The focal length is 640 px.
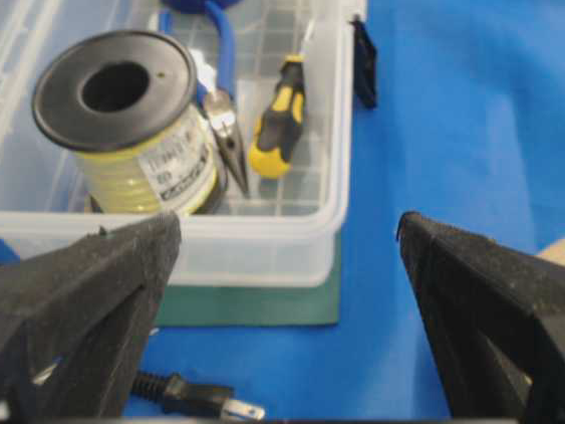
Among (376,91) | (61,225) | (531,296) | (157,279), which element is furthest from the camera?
(376,91)

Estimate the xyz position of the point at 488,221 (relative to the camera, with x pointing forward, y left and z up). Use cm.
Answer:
(37.0, -11.9, -0.6)

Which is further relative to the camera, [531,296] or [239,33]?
[239,33]

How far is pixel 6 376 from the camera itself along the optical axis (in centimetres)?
8.9

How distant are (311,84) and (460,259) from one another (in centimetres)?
28.7

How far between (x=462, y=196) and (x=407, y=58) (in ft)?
0.381

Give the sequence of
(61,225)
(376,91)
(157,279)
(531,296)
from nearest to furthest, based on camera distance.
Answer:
(531,296)
(157,279)
(61,225)
(376,91)

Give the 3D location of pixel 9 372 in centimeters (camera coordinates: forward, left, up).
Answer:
(8.9, 3.8, -2.2)

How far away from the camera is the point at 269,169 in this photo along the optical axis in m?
0.375

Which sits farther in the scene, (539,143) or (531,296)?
(539,143)

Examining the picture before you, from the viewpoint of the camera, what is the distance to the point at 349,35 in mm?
343

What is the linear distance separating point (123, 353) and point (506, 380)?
77mm

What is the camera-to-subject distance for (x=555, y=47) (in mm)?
437

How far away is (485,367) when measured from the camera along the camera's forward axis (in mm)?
128

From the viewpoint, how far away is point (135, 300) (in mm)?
141

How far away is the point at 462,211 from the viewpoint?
0.374 meters

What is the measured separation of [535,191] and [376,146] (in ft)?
0.323

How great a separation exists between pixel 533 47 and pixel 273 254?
25.4 centimetres

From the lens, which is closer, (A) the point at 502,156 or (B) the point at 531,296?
(B) the point at 531,296

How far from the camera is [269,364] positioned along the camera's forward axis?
33.5 cm

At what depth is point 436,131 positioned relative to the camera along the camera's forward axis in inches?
16.02

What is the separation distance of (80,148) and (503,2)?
32.9cm

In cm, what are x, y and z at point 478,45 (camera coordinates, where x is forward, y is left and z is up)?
(44.3, -13.7, 11.6)
